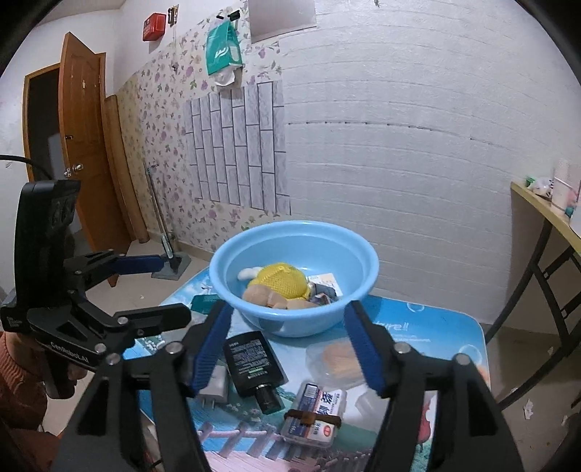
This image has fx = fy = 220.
Relative to the camera, is pixel column 411, row 198 farther off than pixel column 125, row 102? Write 1 for yes and 0 for no.
0
Measure the straight-line distance from pixel column 125, row 102 to pixel column 272, row 395. Spell it out.
Eighty-five inches
Pixel column 200, row 173 is how far from pixel column 250, row 227? Spell it out.
Seventeen inches
Give the depth of pixel column 250, row 227 relative to the camera. Spell it out.
Forty-six inches
What is the depth value of pixel column 371, row 158? Spell it out.
Twenty-eight inches
I'd like to know the distance between pixel column 371, row 158 and pixel column 241, row 84. Spell it out.
Twenty-five inches
I want to know how far pixel column 200, row 173 is from the camera. Spell it out.
Forty-five inches
